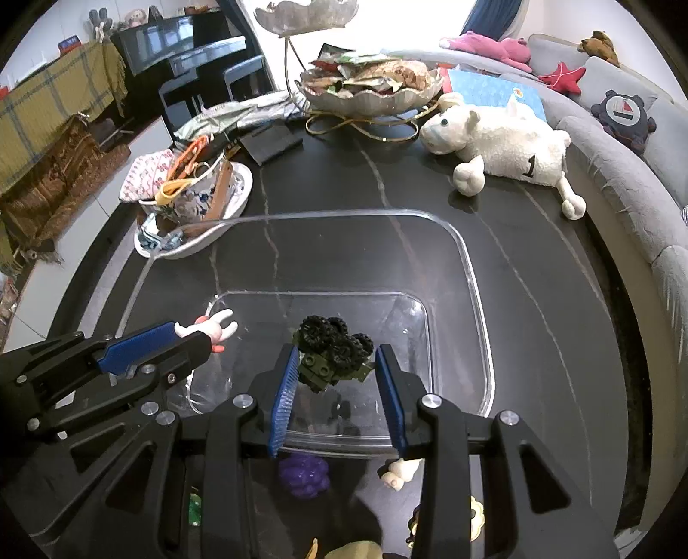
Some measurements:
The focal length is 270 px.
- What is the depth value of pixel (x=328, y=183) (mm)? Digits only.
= 364
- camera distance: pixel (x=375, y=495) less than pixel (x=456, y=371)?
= Yes
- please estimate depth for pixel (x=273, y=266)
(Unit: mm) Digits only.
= 286
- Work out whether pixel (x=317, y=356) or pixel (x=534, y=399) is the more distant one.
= pixel (x=534, y=399)
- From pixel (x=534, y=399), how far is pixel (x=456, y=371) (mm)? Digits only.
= 86
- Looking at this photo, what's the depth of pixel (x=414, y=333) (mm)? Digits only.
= 225
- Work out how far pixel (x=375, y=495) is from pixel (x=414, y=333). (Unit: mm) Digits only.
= 144
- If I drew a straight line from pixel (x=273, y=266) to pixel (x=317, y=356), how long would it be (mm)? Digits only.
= 190
